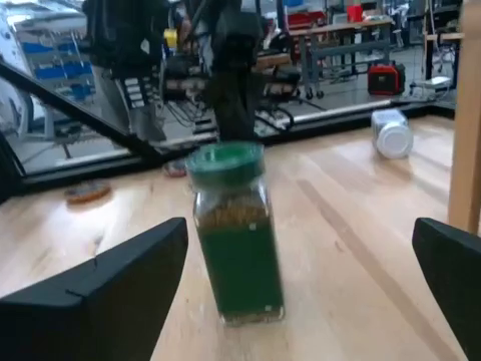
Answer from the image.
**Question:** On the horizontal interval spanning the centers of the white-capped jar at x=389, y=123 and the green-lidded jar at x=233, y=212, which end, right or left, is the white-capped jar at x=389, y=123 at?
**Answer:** Right.

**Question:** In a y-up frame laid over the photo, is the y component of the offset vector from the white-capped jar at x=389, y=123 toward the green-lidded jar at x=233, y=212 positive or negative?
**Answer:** Negative.

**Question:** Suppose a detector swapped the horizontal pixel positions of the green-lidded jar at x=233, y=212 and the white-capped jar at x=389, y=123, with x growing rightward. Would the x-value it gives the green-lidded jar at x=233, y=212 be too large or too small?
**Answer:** Too large.

